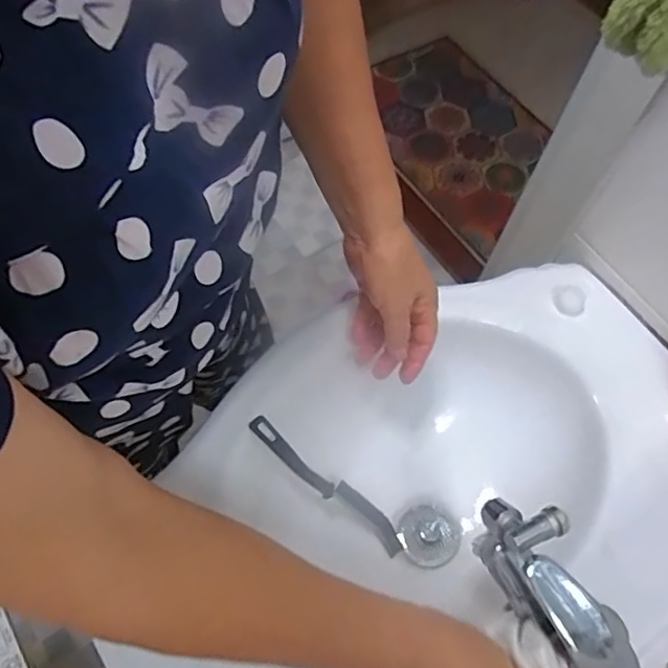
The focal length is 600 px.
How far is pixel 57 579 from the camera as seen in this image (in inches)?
9.90

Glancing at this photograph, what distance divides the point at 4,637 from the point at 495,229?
1343mm

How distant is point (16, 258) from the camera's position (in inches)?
8.92

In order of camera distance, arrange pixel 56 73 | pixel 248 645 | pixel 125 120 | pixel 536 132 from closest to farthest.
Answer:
pixel 56 73 < pixel 125 120 < pixel 248 645 < pixel 536 132

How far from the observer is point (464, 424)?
2.095 ft

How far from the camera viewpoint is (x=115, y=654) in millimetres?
452

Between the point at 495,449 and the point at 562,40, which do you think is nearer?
the point at 495,449

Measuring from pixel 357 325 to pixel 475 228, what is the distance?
109.5 cm

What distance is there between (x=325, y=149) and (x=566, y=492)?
0.392m

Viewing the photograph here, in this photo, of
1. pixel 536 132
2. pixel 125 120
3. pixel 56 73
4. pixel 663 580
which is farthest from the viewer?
pixel 536 132

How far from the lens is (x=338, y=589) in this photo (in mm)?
370

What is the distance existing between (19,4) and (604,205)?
55.8 cm

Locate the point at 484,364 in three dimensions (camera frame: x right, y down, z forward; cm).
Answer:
(15.9, 3.3, 63.1)

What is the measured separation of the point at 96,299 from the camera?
0.259 meters

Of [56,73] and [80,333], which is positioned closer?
[56,73]

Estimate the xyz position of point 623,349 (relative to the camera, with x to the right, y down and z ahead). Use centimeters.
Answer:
(29.8, 1.6, 61.2)

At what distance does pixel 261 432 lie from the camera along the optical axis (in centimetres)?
53.7

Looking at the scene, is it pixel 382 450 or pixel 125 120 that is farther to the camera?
pixel 382 450

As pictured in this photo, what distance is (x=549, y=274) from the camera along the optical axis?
2.075 ft

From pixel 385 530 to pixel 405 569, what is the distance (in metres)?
0.042

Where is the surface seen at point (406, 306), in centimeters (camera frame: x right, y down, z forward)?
(6.0, -2.3, 49.3)

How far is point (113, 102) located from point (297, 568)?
0.274m

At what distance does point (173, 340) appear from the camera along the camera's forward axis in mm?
444
